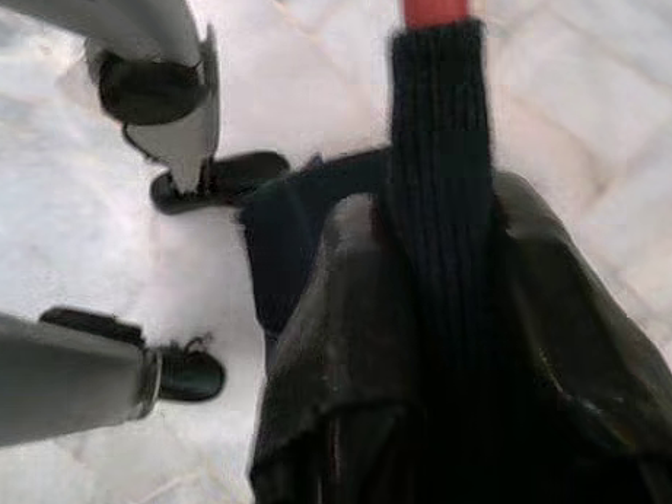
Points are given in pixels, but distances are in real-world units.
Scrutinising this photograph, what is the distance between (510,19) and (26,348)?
2.471 feet

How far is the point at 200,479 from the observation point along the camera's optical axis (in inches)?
29.49

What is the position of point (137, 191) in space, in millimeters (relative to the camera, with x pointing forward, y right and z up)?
(779, -263, 80)

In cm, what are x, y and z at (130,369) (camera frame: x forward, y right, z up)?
(43.5, -15.2, -8.7)

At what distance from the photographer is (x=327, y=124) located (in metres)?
0.81

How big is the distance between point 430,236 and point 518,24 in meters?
0.85

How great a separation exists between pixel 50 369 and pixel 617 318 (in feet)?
1.16

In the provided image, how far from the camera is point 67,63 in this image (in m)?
0.80

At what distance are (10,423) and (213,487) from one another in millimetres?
475

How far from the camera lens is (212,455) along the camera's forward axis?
2.468ft

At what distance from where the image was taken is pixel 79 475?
2.443 feet

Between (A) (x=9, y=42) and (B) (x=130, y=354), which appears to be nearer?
(B) (x=130, y=354)

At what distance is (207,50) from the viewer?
1.522 feet

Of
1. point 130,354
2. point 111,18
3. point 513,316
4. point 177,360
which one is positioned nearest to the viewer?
point 513,316

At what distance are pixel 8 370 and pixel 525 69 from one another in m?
0.74

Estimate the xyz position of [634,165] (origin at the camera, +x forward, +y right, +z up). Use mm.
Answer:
(800, 415, 120)

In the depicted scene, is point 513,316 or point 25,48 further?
point 25,48

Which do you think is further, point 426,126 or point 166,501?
point 166,501

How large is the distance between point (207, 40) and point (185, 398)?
45.1 centimetres

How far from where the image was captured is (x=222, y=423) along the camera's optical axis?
0.76 m

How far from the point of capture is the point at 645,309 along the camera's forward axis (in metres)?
0.78

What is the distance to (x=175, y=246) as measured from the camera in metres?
0.77

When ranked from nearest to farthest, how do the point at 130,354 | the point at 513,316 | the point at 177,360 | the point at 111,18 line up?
the point at 513,316 < the point at 111,18 < the point at 130,354 < the point at 177,360
